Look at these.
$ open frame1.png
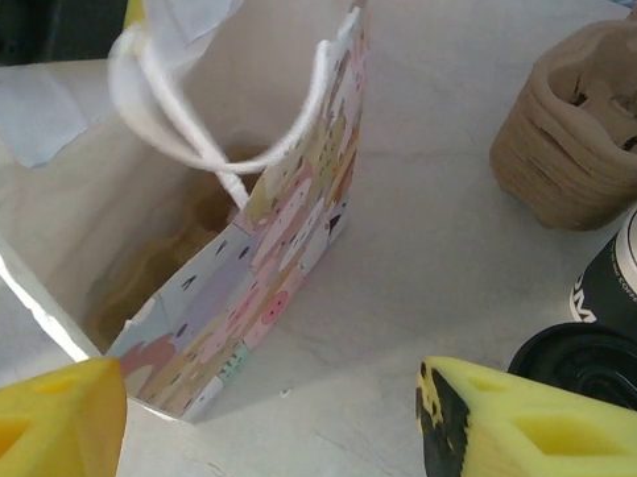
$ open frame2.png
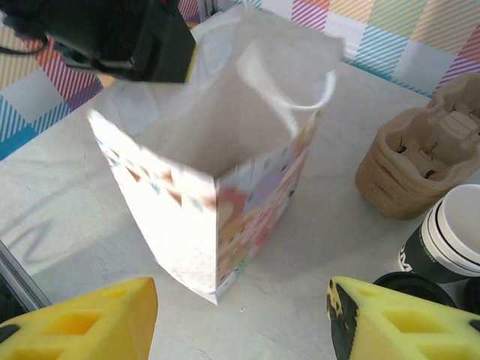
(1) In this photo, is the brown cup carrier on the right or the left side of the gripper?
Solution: right
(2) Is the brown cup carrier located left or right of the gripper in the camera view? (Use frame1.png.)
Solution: right
